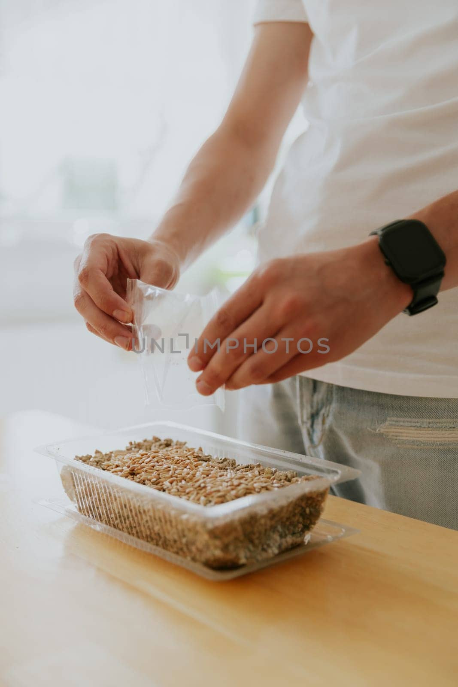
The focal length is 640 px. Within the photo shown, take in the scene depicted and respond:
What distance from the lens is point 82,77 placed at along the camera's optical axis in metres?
2.32

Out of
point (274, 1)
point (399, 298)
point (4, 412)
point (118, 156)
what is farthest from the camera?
point (118, 156)

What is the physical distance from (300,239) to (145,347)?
33cm

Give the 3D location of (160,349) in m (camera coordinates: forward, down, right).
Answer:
(0.78, 0.01, -0.08)

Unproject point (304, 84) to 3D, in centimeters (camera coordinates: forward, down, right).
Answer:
(118, -48, 14)

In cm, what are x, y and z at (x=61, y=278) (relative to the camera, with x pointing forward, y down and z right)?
(236, -24, -62)

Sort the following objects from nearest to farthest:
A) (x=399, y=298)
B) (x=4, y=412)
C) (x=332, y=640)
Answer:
1. (x=332, y=640)
2. (x=399, y=298)
3. (x=4, y=412)

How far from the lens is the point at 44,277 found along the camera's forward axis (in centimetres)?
229

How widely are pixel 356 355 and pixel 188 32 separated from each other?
2.18 m

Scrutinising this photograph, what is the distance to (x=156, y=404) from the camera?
817mm

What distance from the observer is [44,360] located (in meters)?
2.23

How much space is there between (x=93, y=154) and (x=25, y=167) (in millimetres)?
314

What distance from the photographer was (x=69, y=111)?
7.59 feet

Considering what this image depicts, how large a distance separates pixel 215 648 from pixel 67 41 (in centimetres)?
224

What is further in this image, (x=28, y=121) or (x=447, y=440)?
(x=28, y=121)

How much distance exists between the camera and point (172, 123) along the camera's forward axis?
2.71m

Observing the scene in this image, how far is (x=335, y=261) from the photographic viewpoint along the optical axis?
0.60 meters

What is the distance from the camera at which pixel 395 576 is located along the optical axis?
2.01 feet

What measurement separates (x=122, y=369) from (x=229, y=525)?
200 cm

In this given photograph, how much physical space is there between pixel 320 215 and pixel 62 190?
165 centimetres

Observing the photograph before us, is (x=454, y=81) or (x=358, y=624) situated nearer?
(x=358, y=624)

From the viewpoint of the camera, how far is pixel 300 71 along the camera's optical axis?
3.79 ft

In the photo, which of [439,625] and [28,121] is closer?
[439,625]
